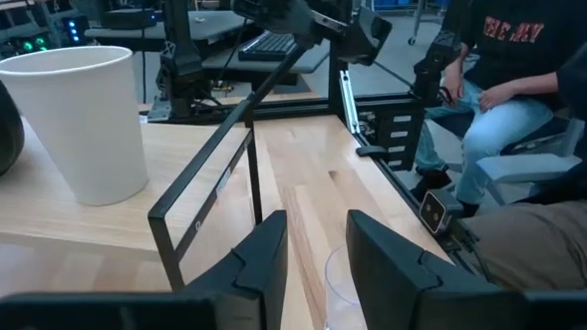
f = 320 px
[INFO] camera-to-point at x=509, y=57 distance: 139.2 cm
[INFO] the point at x=24, y=32 z-depth: 340.4 cm
[INFO] less depth (the point at x=264, y=92 vs the point at x=73, y=160): the point at x=73, y=160
